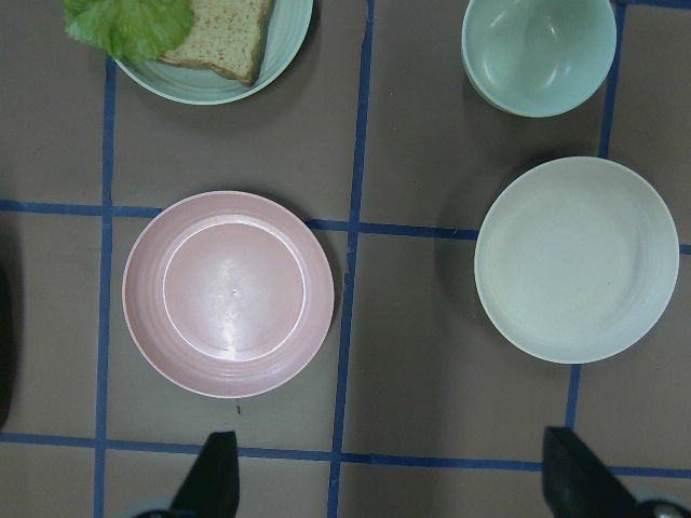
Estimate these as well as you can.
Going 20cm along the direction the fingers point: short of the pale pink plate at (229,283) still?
Yes.
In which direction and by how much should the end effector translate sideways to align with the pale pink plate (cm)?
left by 13.5
